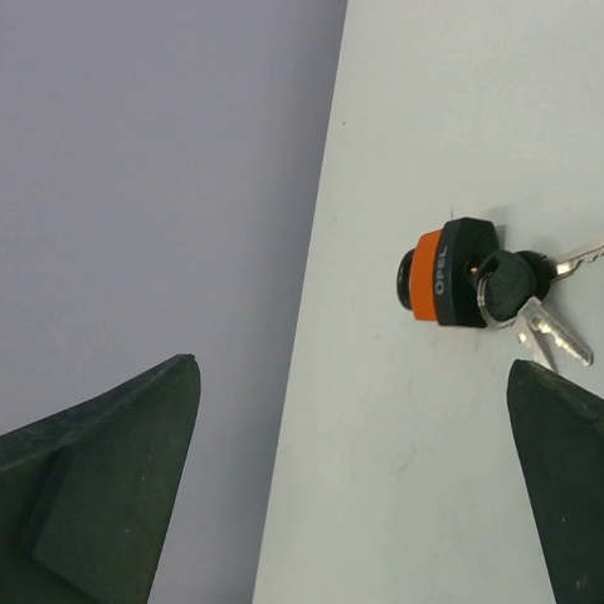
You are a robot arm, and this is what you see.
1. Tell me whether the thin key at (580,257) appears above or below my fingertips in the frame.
The thin key at (580,257) appears above the fingertips in the frame.
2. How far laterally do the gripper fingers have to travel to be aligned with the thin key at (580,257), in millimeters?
81 millimeters right to line up with the thin key at (580,257).
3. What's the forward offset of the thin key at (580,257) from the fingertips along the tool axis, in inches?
2.2 inches in the pointing direction.
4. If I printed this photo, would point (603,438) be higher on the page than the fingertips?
No.
